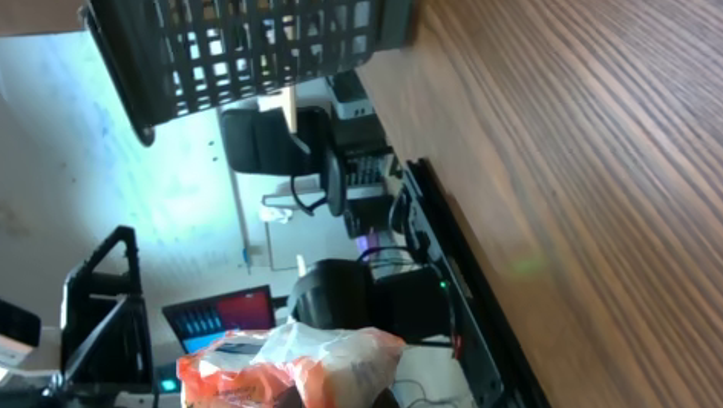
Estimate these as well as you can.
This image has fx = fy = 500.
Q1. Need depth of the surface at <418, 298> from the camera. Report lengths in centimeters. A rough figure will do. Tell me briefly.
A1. Measured from the camera, the surface at <418, 298> is 42 centimeters away.

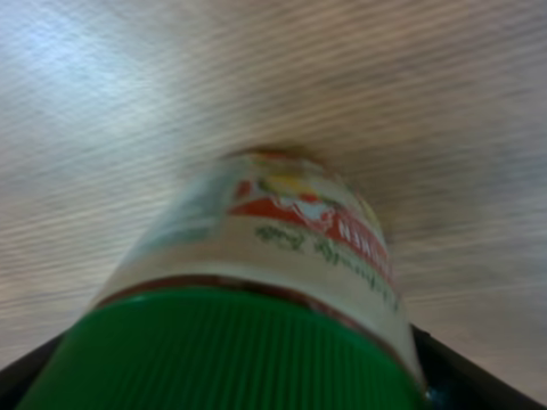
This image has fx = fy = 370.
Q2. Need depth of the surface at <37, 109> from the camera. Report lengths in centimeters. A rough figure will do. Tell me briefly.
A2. Measured from the camera, the surface at <37, 109> is 11 centimeters away.

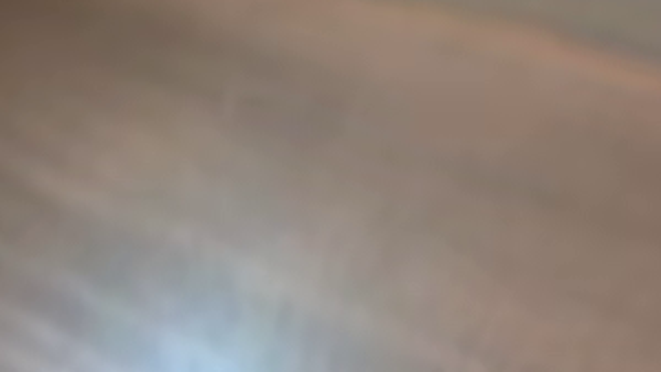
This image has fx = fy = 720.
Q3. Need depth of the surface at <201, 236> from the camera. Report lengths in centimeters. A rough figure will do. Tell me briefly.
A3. Measured from the camera, the surface at <201, 236> is 31 centimeters away.

